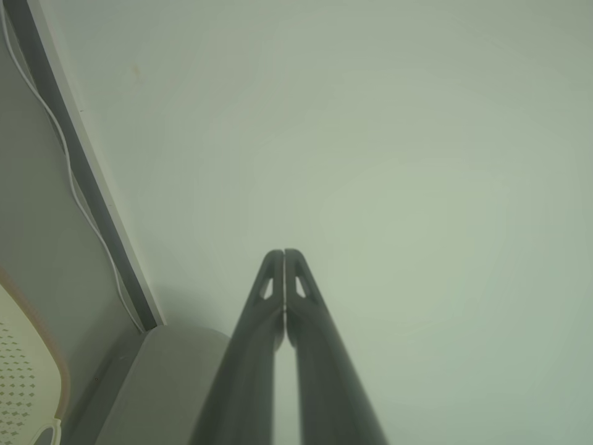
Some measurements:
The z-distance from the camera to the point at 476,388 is 98.5 cm.
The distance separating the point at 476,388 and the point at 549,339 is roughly 28.8 cm.
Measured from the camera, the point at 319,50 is 54.0 cm away.
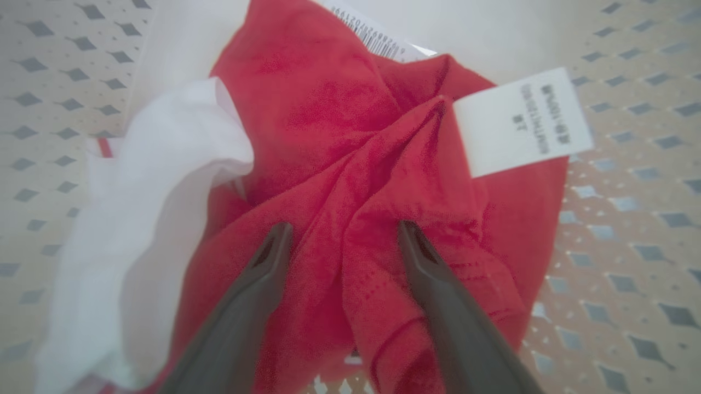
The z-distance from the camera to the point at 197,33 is 13.6 cm.
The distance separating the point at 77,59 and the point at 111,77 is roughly 1.8 cm.
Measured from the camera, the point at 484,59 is 15.6 cm away.
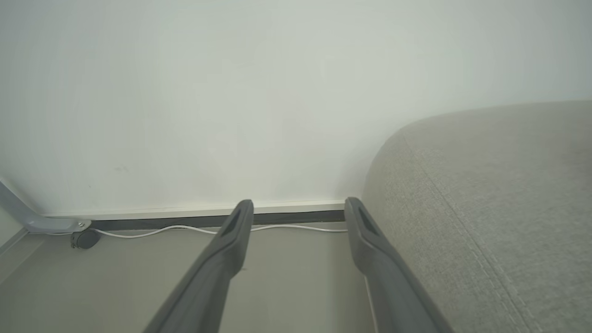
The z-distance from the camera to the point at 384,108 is 43.5 cm.
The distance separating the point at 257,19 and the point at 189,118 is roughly 22.9 cm.
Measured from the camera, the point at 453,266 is 15.4 cm away.
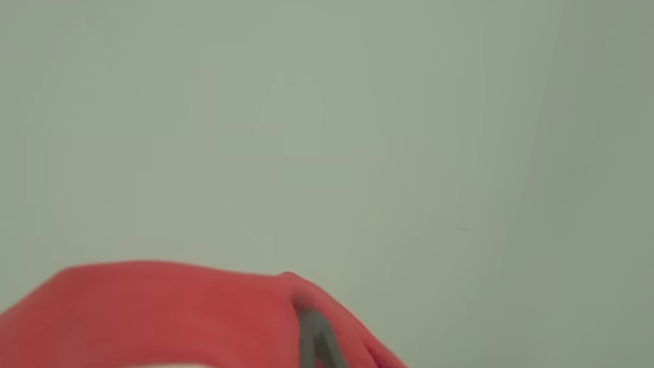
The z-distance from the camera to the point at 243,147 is 50.1 cm.
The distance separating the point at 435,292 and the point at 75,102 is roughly 44.7 cm.
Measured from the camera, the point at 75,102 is 43.9 cm away.
